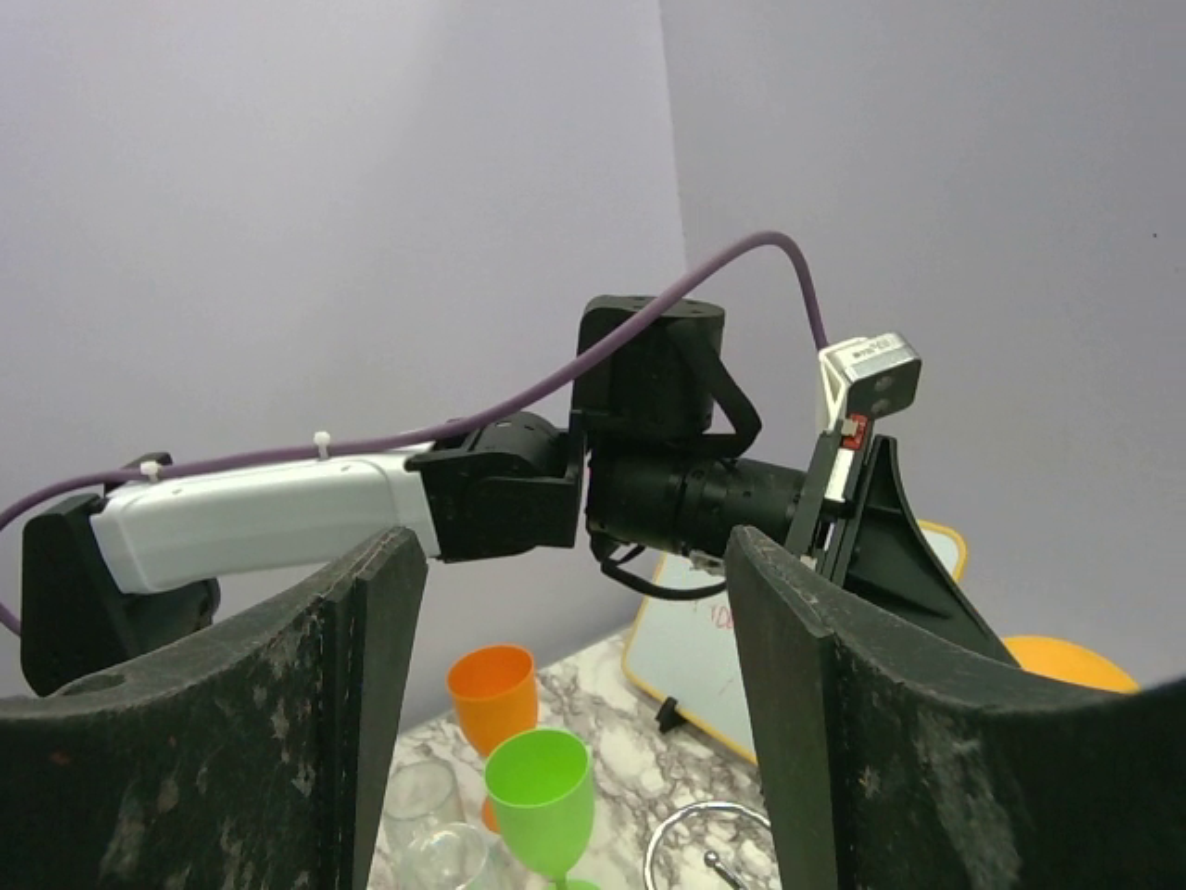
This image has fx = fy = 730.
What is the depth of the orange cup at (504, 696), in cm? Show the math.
Real span ≈ 7.7 cm
Edges: (455, 711), (537, 686)
Span in the image = √((537 - 455)² + (711 - 686)²) = 86 px
Distance from the camera = focal length · real span / span in the image = 730 · 7.7 / 86 = 65.4 cm
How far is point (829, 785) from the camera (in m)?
0.082
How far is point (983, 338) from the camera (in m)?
0.691
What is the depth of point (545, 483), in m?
0.351
